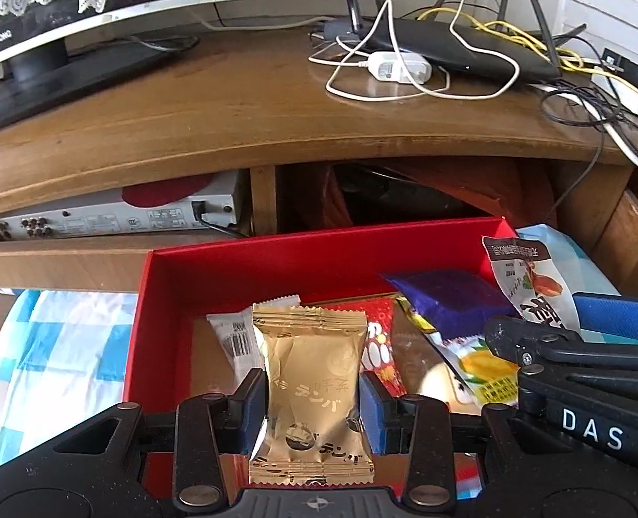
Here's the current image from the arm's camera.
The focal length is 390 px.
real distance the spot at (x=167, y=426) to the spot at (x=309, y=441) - 0.064 metres.
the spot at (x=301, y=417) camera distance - 0.139 metres.
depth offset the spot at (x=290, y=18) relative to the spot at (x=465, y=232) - 0.264 metres.
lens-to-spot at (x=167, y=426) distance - 0.087 metres.
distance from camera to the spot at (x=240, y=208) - 0.343 metres.
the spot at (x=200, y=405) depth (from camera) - 0.094 metres.
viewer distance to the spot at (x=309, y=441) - 0.134 metres.
